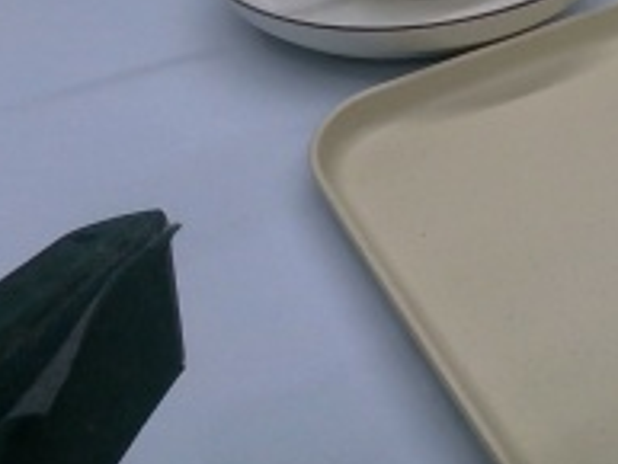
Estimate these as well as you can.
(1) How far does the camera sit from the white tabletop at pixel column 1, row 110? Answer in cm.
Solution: 29.9 centimeters.
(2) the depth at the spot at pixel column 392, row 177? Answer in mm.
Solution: 229 millimeters.
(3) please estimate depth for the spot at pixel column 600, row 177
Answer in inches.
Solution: 8.3 inches.
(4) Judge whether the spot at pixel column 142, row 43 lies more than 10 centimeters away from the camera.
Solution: Yes.
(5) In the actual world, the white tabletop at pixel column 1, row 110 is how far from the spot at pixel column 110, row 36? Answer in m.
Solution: 0.058 meters.
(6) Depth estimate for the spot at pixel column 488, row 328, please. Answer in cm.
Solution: 18.2 centimeters.
